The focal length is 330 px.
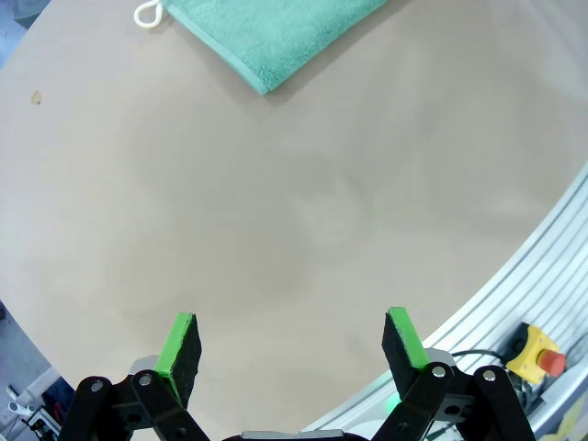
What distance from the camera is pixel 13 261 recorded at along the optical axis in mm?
317

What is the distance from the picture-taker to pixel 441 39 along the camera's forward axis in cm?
26.8

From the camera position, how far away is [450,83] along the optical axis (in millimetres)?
275

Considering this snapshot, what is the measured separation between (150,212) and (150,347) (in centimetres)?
14.9

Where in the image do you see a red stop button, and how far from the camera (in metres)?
(537,354), 0.396 metres

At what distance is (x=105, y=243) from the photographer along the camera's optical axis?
309 mm

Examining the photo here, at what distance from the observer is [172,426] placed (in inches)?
2.84

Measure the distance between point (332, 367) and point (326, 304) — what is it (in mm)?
72

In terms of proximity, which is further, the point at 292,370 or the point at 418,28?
the point at 292,370

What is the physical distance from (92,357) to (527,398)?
27.93 inches

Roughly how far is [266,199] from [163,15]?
220 mm

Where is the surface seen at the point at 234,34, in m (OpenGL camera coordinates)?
(-0.054, 0.178, -0.272)

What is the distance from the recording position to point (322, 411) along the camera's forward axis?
1.083 feet

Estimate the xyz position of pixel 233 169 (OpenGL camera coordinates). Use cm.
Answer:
(-5.3, 5.1, -29.4)

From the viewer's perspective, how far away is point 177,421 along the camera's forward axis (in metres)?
0.074

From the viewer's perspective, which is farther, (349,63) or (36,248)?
(36,248)

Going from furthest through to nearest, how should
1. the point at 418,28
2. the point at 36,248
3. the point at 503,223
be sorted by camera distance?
1. the point at 36,248
2. the point at 503,223
3. the point at 418,28

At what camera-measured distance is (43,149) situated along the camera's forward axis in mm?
295
